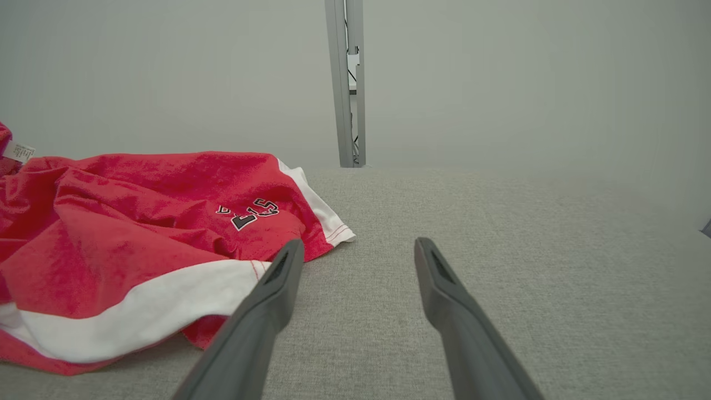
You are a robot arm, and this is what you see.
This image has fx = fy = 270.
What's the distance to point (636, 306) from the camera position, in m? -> Looks like 0.18 m.
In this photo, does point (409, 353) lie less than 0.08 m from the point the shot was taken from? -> no
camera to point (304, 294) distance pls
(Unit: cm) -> Maybe 19 cm.
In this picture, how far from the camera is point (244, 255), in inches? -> Close to 8 in.
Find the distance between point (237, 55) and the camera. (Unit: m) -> The camera is 0.57 m from point (237, 55).
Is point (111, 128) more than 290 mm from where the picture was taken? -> yes
